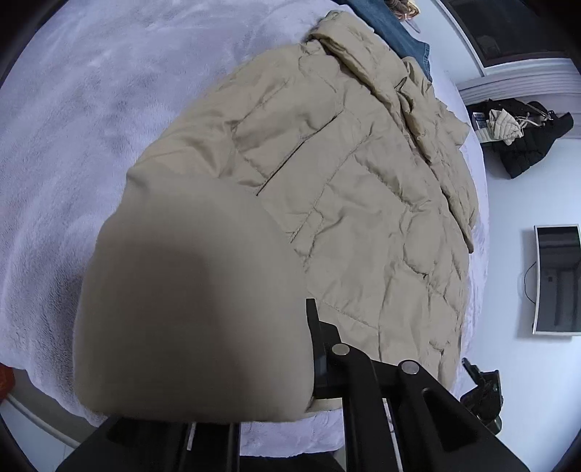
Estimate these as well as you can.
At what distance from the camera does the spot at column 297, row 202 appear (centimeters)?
14.5 centimeters
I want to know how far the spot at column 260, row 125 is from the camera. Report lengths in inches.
4.6 inches
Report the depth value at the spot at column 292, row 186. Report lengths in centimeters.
14.3 centimeters
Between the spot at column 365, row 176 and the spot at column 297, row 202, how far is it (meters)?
0.081 meters
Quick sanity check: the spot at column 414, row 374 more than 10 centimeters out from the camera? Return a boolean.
false
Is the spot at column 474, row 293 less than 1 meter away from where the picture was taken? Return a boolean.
true
